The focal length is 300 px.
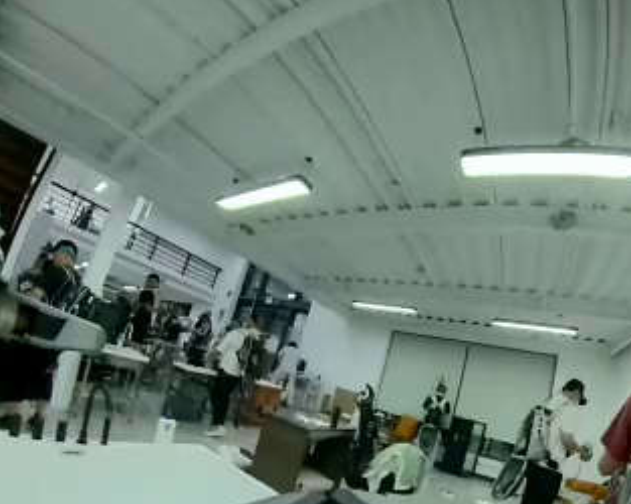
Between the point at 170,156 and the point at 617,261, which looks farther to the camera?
the point at 170,156

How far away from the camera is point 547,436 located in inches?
71.30

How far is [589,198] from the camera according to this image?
76.09 inches

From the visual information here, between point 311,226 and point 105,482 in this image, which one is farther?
point 311,226

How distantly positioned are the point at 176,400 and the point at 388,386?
3471 mm

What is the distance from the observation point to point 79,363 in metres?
2.88

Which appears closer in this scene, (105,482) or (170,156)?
(105,482)

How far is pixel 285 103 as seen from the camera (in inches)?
91.55

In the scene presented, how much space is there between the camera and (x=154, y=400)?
3.84m

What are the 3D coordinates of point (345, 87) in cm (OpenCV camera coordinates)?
(18.3, -108.5, 203.9)

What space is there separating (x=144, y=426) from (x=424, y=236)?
3.91 metres

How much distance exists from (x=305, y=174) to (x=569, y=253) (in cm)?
266.6

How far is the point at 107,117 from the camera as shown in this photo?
2.62 m

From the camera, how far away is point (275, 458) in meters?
1.99

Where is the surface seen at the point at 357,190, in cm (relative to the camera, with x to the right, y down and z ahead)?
(39.7, -59.4, 303.5)

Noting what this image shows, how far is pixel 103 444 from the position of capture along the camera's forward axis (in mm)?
1064

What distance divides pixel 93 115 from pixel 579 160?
13.007 ft

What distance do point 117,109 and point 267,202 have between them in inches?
72.38

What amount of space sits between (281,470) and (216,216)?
3.57 meters

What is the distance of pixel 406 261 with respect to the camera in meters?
4.00

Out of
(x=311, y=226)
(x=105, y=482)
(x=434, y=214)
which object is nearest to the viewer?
(x=105, y=482)

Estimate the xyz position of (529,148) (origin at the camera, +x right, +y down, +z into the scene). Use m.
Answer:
(1.139, -0.636, 1.537)

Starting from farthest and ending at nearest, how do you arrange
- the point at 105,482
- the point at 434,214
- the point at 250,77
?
1. the point at 434,214
2. the point at 250,77
3. the point at 105,482
